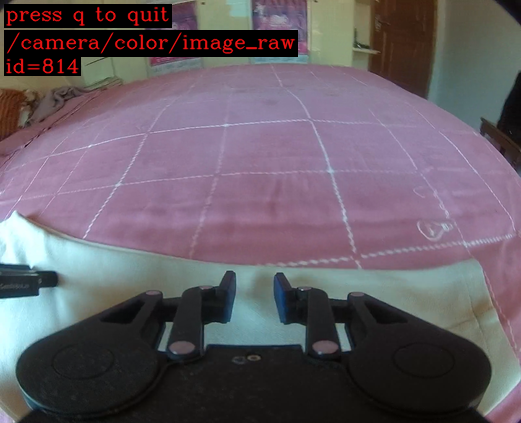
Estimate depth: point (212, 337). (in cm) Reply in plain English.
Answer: Point (212, 337) sits about 15.5 cm away.
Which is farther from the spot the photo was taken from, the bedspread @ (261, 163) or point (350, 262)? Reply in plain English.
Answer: The farther one is the bedspread @ (261, 163).
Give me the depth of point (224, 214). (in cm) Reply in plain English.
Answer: The camera is 26.0 cm from point (224, 214).
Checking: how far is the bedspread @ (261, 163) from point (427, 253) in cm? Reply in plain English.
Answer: That's roughly 23.9 cm.
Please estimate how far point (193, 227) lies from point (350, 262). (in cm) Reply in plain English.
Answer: Estimated: 15.9 cm.
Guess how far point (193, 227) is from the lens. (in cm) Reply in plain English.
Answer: Roughly 24.9 cm.
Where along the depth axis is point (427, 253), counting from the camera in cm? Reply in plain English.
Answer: It's about 19.9 cm away.
